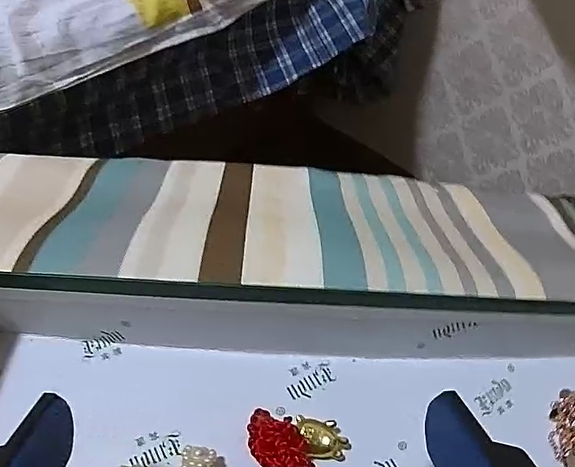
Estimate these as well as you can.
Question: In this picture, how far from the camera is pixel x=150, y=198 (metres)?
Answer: 0.249 metres.

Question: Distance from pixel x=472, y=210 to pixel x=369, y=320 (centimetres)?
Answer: 14.4 centimetres.

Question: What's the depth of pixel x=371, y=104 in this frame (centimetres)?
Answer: 95.7 centimetres.

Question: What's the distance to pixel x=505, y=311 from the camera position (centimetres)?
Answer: 16.1 centimetres.

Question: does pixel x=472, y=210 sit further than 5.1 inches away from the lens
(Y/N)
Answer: Y.

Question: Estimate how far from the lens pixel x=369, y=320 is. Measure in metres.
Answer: 0.161 metres.

